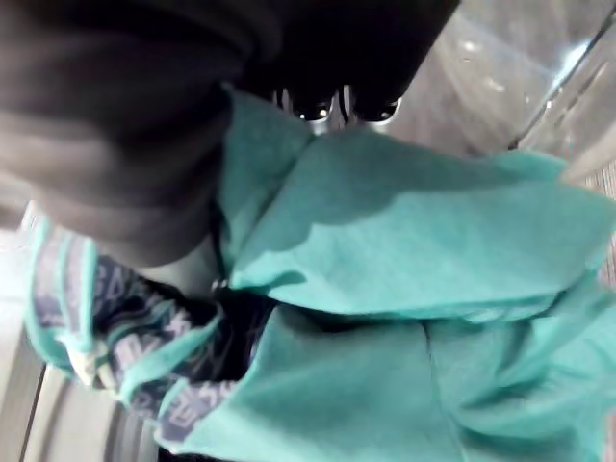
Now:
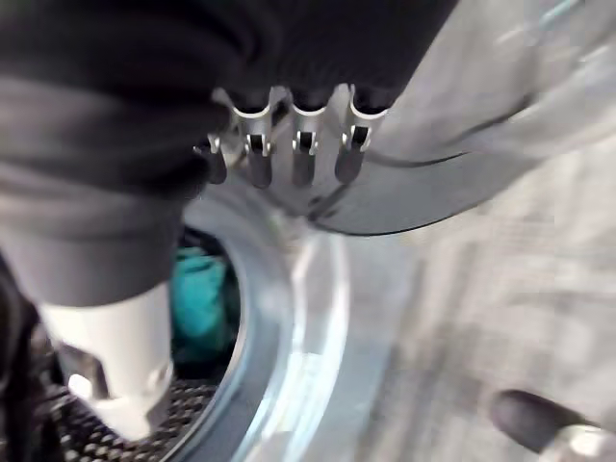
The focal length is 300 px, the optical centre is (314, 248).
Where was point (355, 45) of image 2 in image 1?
on the gripper
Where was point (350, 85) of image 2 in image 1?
on the gripper
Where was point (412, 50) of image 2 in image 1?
on the gripper
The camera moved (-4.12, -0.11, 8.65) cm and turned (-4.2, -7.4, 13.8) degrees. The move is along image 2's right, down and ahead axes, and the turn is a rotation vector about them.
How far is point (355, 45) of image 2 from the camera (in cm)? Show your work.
In image 1: it moves with the camera, so can't triangulate
Estimated depth ≈ 5.9 cm
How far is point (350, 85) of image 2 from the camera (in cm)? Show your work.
In image 1: it moves with the camera, so can't triangulate
Estimated depth ≈ 7.1 cm
